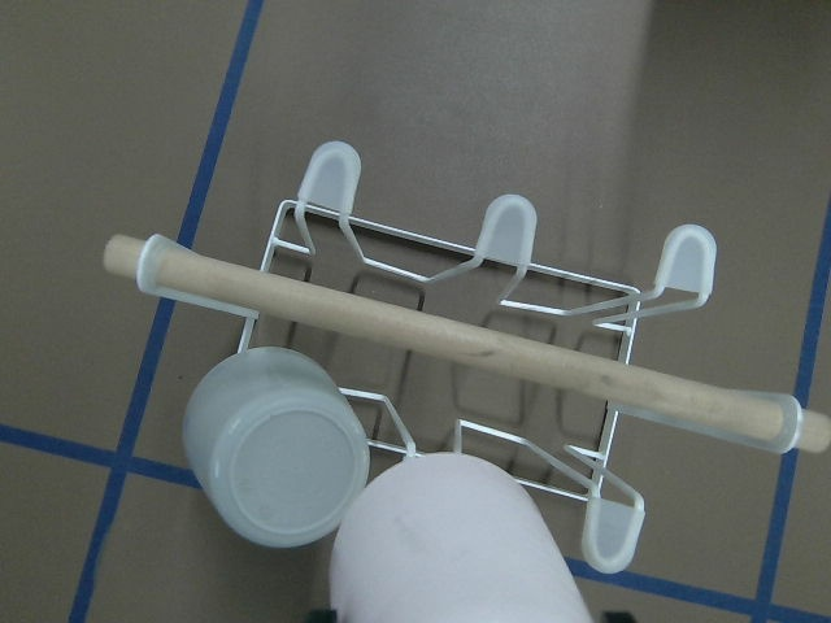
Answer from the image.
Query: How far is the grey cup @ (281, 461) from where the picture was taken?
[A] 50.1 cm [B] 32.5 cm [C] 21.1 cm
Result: [C] 21.1 cm
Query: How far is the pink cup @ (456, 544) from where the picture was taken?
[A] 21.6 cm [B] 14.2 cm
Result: [B] 14.2 cm
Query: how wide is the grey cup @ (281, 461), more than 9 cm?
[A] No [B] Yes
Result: [A] No
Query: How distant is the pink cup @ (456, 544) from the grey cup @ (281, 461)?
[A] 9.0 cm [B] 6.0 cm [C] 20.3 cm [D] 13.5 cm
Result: [A] 9.0 cm
